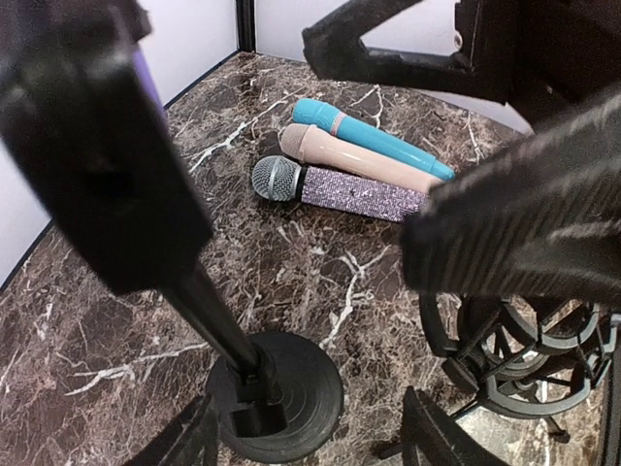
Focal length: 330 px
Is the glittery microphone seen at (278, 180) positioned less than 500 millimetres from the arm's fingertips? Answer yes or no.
yes

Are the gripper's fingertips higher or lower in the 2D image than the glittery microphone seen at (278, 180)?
lower

